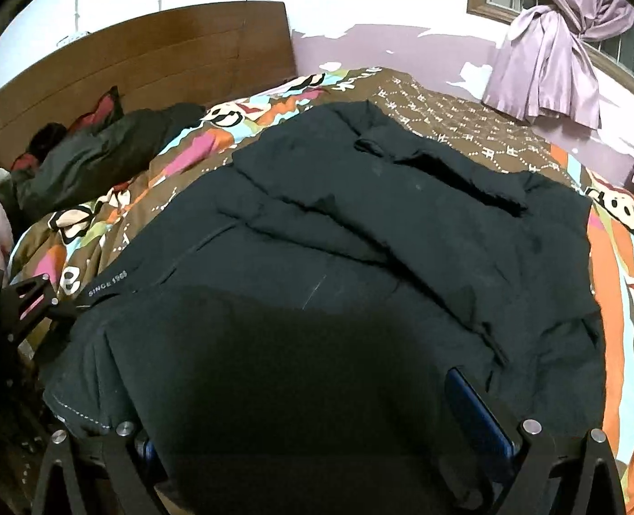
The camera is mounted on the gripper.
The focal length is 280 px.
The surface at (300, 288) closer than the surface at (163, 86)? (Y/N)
Y
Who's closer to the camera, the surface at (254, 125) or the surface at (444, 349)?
surface at (444, 349)
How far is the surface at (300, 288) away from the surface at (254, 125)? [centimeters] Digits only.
62.7
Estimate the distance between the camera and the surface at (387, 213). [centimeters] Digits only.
22.0
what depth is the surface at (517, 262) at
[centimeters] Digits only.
21.5
